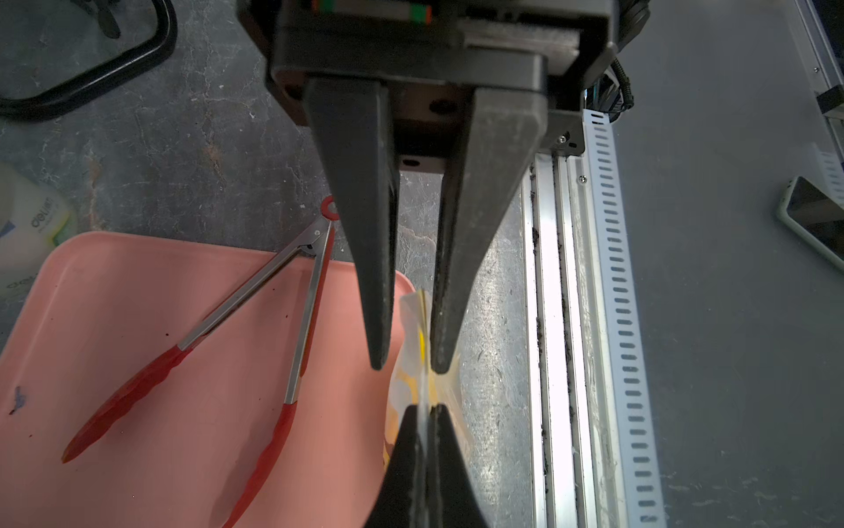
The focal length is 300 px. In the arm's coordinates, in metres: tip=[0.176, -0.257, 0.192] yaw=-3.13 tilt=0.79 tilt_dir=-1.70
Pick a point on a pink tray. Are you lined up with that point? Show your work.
Pink tray: pixel (121, 294)
Going straight down, the gripper lands at: (396, 381)
Error right in the image ~ -0.234 m
Error up in the image ~ 0.067 m
Image right, in the arm's axes = (cos(yaw), sin(yaw)) = (cos(-3.13), sin(-3.13)) = (-1.000, -0.012)
Image up, in the arm's axes = (-sin(yaw), cos(yaw)) = (0.012, -1.000)
Move = error right * image right + error up * image up = -0.234 * (-1.000, -0.012) + 0.067 * (0.012, -1.000) = (0.235, -0.064) m
Goal = tip + move = (0.176, -0.257) + (0.235, -0.064) = (0.411, -0.321) m
Length of the move = sqrt(0.235**2 + (-0.064)**2) = 0.244 m
Lined up (within 0.02 m)? 0.244 >= 0.02, so no
